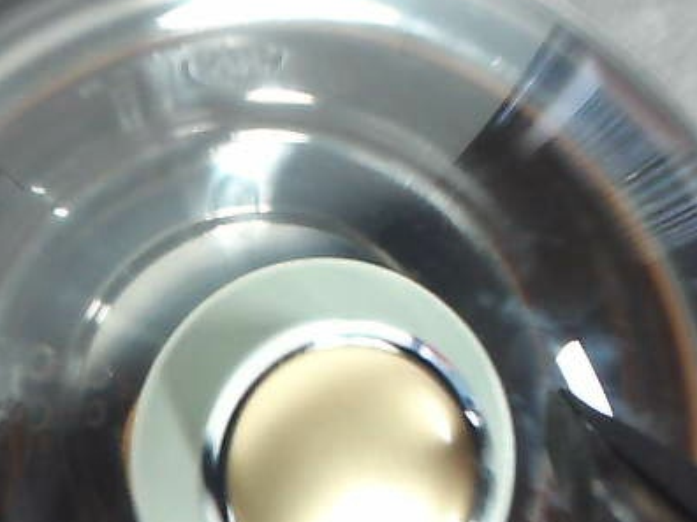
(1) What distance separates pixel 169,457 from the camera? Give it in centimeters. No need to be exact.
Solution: 14
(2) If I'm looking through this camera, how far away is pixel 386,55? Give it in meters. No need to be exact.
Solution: 0.21
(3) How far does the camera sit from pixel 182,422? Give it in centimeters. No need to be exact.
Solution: 14
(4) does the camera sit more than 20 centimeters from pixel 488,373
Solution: nope
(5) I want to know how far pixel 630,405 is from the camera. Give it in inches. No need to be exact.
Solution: 9
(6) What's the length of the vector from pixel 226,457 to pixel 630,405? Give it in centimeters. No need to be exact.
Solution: 15
